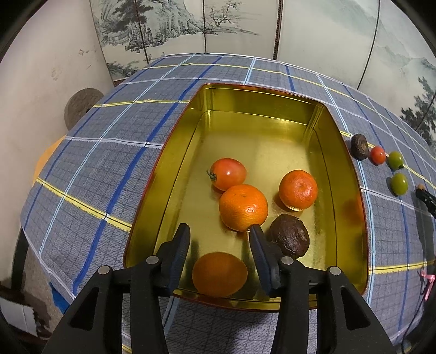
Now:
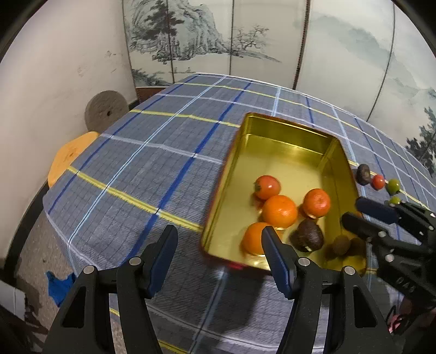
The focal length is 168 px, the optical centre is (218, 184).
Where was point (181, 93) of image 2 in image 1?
[145, 78]
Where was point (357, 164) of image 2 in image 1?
[350, 134]
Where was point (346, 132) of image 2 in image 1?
[335, 100]
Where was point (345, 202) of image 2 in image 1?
[338, 184]
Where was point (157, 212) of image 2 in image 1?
[105, 218]
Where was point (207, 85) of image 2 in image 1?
[173, 65]
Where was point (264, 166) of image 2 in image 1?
[228, 146]
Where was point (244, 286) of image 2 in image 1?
[202, 305]
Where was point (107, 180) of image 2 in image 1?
[65, 187]
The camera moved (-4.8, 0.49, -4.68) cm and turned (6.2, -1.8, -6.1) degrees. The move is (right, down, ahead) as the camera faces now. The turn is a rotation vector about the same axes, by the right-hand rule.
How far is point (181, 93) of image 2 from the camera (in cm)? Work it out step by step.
In image 1: (145, 78)
Lens distortion: too large to triangulate
Depth ≈ 43.0 cm
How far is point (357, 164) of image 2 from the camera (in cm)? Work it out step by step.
In image 1: (350, 134)
Lens distortion: too large to triangulate
Depth ≈ 26.8 cm
